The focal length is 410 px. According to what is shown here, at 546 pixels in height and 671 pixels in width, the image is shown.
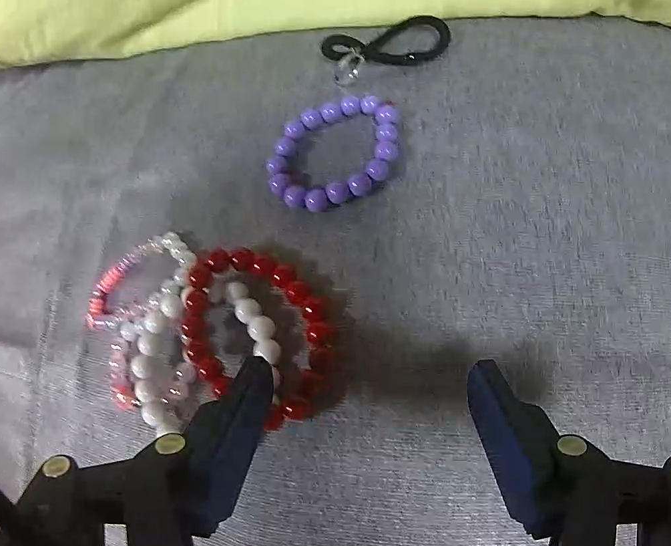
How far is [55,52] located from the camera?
22.4 cm

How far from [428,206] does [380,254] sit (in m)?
0.027

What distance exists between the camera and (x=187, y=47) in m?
0.230

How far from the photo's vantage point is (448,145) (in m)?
0.166

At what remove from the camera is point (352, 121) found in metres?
0.175

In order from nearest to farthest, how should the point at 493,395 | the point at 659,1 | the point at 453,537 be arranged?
the point at 493,395
the point at 453,537
the point at 659,1

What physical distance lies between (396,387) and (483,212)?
0.075m

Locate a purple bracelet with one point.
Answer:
(286,186)

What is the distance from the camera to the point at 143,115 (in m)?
0.213

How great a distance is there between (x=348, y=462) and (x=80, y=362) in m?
0.133

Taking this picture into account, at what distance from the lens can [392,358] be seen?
0.462 ft

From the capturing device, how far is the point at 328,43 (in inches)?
7.11

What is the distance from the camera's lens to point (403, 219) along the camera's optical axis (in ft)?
0.518

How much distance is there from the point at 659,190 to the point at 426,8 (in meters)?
0.156

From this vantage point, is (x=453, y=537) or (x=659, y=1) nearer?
(x=453, y=537)

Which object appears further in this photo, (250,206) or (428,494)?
(250,206)

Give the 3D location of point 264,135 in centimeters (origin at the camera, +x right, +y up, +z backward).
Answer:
(-3.5, 6.5, -18.7)

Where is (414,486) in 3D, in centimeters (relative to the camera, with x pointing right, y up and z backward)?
(2.5, -7.2, -12.4)
